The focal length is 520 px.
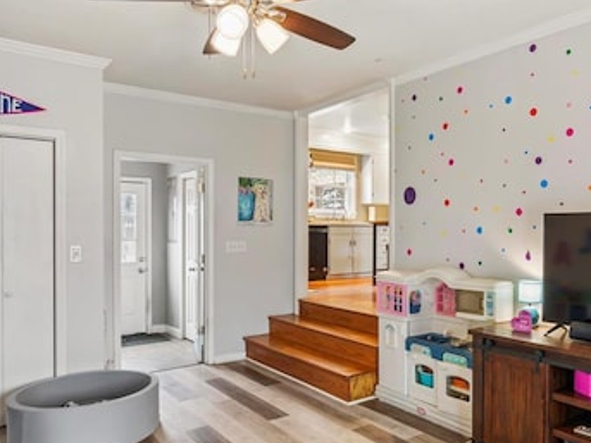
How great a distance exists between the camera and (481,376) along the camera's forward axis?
3.06 meters

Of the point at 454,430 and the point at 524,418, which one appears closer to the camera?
the point at 524,418

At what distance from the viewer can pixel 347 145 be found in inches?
328

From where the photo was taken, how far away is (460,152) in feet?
12.9

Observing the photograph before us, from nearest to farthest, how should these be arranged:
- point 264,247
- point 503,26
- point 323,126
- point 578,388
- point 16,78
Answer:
1. point 578,388
2. point 503,26
3. point 16,78
4. point 264,247
5. point 323,126

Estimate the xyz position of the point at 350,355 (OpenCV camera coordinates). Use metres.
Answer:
(0.51, 1.19, 4.52)

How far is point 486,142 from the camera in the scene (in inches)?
146

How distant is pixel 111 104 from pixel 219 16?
126 inches

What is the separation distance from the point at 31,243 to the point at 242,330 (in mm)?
2347

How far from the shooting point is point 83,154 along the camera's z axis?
170 inches

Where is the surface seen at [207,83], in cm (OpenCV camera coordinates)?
(-78, -128, 499)

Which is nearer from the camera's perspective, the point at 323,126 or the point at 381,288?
the point at 381,288

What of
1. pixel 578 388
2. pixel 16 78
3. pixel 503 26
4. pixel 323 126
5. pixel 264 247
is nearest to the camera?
pixel 578 388

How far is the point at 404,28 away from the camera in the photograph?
3.45 metres

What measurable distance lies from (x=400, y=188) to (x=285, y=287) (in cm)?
212

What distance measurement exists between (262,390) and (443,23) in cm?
332

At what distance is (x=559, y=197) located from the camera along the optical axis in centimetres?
317

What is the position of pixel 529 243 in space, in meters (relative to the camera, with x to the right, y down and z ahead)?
(1.63, 0.15, 3.36)

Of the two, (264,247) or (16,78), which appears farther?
(264,247)

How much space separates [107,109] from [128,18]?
5.86 feet

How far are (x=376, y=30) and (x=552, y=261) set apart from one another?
6.32 feet

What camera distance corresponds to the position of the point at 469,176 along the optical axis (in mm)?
3836

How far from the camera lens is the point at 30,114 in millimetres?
4160
